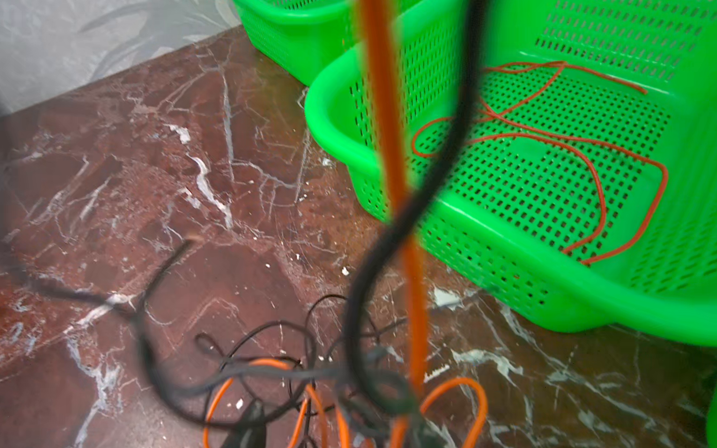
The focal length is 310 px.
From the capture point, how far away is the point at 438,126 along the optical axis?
34.7 centimetres

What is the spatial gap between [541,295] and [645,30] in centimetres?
33.3

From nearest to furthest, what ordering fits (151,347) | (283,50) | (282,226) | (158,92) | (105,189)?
(151,347) < (282,226) < (105,189) < (283,50) < (158,92)

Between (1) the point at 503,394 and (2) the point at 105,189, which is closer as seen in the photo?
(1) the point at 503,394

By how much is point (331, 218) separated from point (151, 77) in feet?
1.260

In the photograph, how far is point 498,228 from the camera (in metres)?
0.151

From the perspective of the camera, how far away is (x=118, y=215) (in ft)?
0.949

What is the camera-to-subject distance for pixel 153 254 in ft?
0.861

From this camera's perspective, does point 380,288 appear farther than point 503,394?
Yes

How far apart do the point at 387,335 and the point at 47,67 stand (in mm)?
635

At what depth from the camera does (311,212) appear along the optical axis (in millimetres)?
287

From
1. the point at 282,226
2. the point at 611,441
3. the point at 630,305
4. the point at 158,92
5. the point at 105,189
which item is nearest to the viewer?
the point at 630,305

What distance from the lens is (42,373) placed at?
0.204 metres

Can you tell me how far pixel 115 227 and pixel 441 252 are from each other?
0.980 ft

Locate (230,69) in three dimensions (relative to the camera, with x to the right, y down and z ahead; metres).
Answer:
(-0.188, -0.210, 0.446)

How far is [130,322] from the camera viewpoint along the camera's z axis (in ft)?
0.741

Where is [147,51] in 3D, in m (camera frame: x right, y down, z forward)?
(-0.372, -0.283, 0.522)

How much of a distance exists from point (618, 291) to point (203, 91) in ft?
1.529

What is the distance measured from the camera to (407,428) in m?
0.080

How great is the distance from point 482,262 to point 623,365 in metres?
0.109

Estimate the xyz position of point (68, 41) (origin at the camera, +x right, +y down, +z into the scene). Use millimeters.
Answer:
(-451, -267, 449)

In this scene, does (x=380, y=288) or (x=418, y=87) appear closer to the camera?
(x=380, y=288)

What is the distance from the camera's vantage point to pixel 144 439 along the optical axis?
7.15 inches
